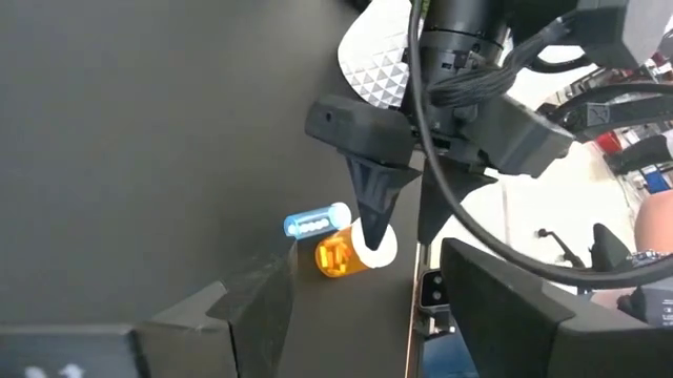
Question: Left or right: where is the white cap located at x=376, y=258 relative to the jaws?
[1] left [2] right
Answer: 2

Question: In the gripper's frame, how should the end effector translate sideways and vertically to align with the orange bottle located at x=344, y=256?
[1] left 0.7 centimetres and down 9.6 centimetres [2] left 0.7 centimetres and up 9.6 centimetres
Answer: 1

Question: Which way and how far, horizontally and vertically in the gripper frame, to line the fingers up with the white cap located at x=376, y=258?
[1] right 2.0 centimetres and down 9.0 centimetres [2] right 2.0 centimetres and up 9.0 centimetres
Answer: 1

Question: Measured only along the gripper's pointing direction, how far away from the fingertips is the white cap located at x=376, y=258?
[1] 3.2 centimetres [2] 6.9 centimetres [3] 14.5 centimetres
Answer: 3

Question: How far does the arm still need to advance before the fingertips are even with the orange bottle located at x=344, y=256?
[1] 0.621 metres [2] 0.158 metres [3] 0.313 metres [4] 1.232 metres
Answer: 2

